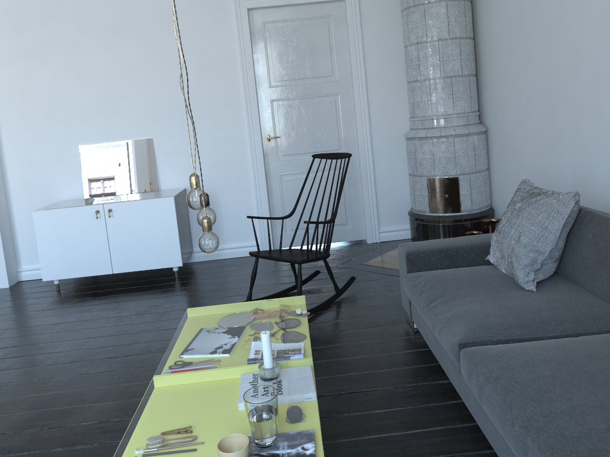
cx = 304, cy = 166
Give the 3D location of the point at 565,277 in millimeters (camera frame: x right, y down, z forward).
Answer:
(1306, 560, 2629)

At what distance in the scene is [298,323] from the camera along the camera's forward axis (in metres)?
9.95

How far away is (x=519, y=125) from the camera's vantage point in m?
3.96

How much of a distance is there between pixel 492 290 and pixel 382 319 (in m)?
0.91

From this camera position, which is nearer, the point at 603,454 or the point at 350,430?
the point at 603,454

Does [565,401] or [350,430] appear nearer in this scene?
[565,401]

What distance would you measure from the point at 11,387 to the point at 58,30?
10.6 ft

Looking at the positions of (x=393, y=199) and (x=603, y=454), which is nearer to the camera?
(x=603, y=454)

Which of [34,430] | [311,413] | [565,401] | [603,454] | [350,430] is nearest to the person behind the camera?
[603,454]

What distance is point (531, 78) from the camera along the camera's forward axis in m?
3.70

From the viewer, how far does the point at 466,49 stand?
444cm

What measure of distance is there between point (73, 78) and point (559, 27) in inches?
161

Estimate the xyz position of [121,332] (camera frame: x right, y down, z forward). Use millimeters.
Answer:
(-1221, 1109, 3495)

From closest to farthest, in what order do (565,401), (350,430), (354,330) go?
1. (565,401)
2. (350,430)
3. (354,330)

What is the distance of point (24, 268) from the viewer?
199 inches

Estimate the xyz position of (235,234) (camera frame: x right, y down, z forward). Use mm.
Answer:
(-681, 670, 5106)

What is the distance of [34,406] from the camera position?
2.63m

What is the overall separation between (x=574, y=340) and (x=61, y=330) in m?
3.21

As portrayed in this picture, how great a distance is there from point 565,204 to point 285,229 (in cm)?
308

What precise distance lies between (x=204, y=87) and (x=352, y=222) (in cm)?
195

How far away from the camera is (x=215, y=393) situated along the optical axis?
901 cm

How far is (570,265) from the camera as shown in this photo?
8.35ft

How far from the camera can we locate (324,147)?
511cm
